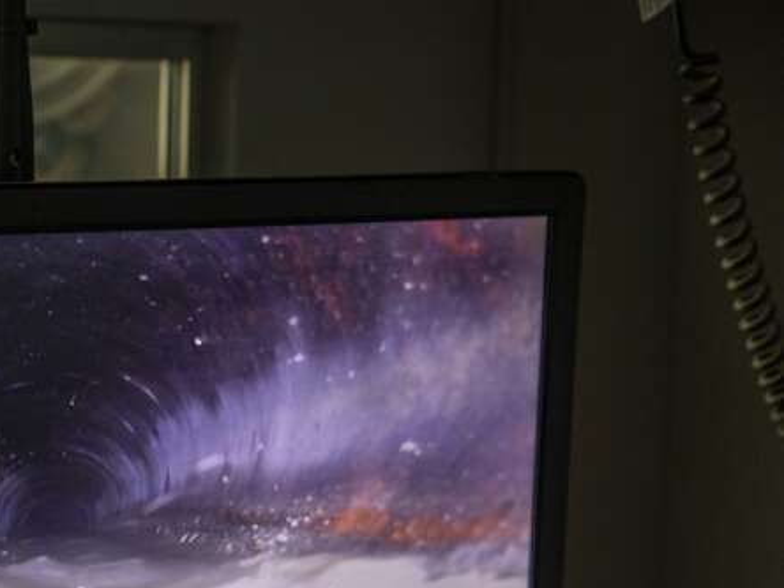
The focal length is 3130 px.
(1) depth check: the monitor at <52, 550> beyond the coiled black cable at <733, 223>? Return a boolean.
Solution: False
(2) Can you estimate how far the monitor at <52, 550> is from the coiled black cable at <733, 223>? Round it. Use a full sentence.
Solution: The estimated distance from the monitor at <52, 550> to the coiled black cable at <733, 223> is 0.5 metres.
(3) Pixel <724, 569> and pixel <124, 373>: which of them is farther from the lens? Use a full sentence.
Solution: Between pixel <124, 373> and pixel <724, 569>, the one that lies farther from the camera is pixel <724, 569>.
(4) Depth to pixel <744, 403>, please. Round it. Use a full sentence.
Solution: By my estimate, pixel <744, 403> is 1.8 metres from the camera.
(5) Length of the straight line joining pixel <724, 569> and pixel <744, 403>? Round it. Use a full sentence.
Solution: The direct distance between pixel <724, 569> and pixel <744, 403> works out to 0.1 metres.
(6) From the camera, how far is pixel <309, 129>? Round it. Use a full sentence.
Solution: Measured from the camera, pixel <309, 129> is 1.7 metres away.
